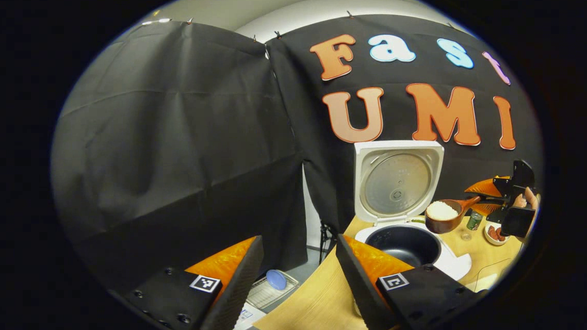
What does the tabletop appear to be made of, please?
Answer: It appears to be made of light-colored wood.
between the spot at pixel (186, 141) and the rice cooker located at (408, 242) which is further from camera
Answer: the spot at pixel (186, 141)
Depth-wise, the spot at pixel (290, 277) or the spot at pixel (422, 131): which comes first?
Answer: the spot at pixel (422, 131)
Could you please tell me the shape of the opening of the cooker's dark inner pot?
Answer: The opening is round.
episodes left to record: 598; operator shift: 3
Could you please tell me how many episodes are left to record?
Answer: 598 episodes
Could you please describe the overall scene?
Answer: A fisheye view shows two gripper jaws with orange parts and black-and-white markers in front of a wooden table. On the table is an open white rice cooker, and a brown scoop of white food is held near it by another gripper. Black fabric hangs behind, with colorful letters attached to it.
